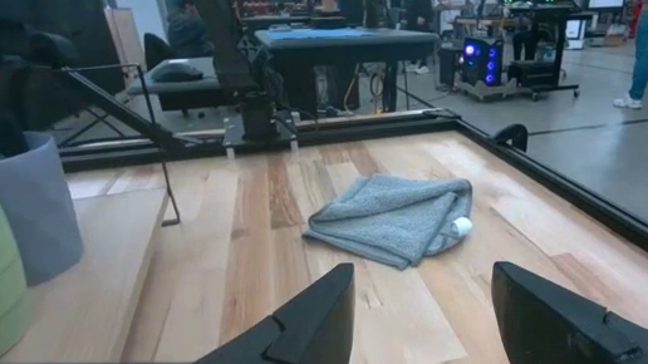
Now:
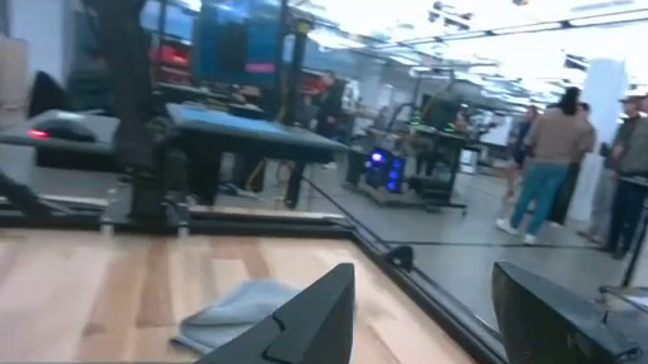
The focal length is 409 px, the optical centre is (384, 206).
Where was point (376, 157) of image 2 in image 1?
[468, 50]
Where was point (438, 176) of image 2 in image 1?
[542, 58]
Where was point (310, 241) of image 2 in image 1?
[415, 137]
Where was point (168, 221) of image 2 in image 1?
[280, 136]
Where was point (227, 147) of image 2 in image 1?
[318, 62]
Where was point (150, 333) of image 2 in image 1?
[285, 232]
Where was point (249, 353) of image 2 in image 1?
on the gripper
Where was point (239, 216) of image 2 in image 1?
[342, 124]
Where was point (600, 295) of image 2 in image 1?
out of view
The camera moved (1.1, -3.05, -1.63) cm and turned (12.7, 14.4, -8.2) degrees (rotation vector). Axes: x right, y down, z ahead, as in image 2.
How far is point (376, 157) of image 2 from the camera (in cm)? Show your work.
In image 1: (468, 50)
Lens distortion: small
Without the rotation = (468, 50) rotated by (-12.7, -14.4, 8.2) degrees = (376, 155)
Parallax in y = 155 − 157 = -2 px, too small to triangulate
Depth by eye ≈ 512.2 cm
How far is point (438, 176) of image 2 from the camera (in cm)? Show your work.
In image 1: (542, 58)
Lens distortion: small
Without the rotation = (542, 58) rotated by (-12.7, -14.4, 8.2) degrees = (439, 175)
Parallax in x = 439 − 438 = 1 px, too small to triangulate
Depth by eye ≈ 521.1 cm
